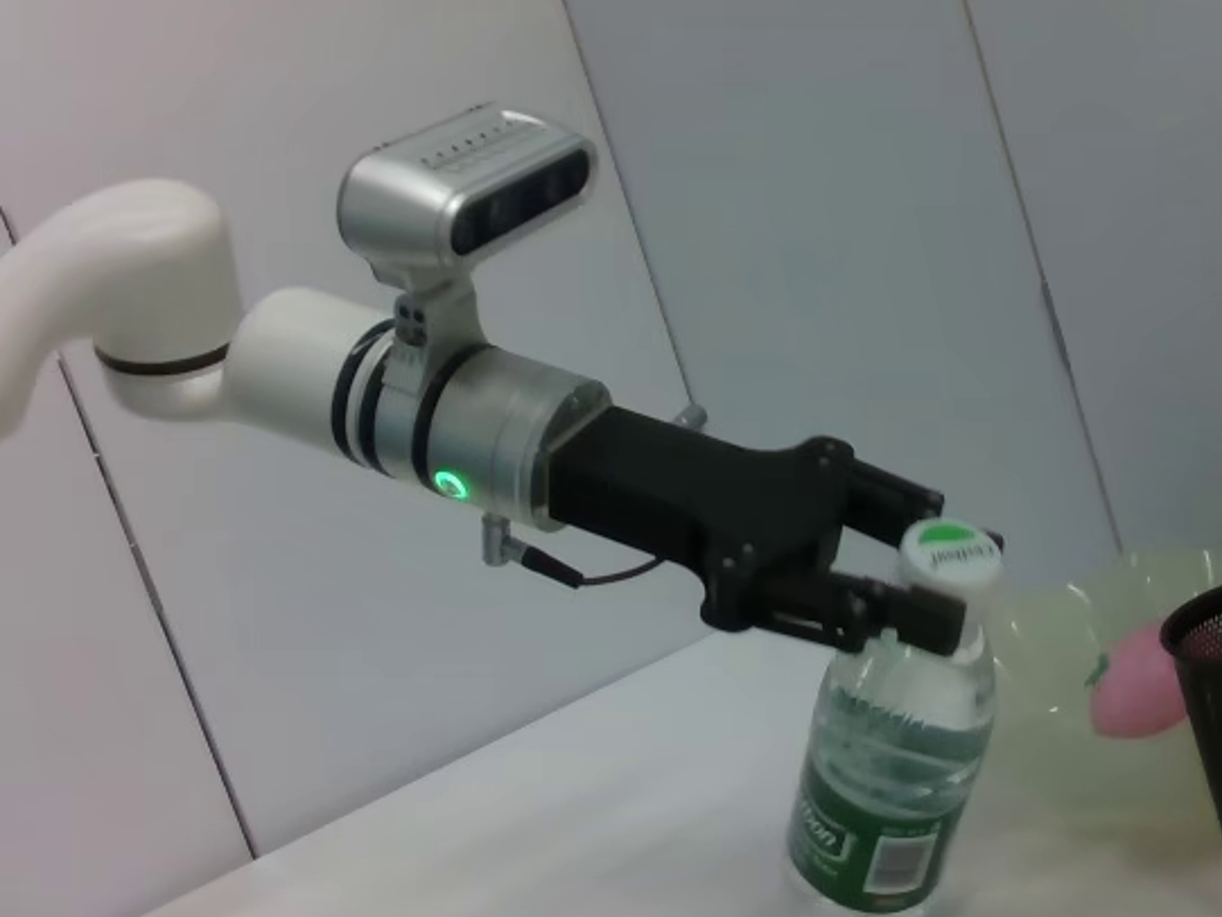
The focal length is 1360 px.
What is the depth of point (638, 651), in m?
1.031
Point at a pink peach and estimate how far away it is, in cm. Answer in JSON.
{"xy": [1135, 687], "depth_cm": 56.2}
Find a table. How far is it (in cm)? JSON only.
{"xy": [735, 870], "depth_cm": 62.9}
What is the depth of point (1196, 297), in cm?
64.8
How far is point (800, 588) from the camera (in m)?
0.426
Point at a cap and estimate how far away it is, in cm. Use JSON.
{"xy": [954, 556], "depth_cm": 43.9}
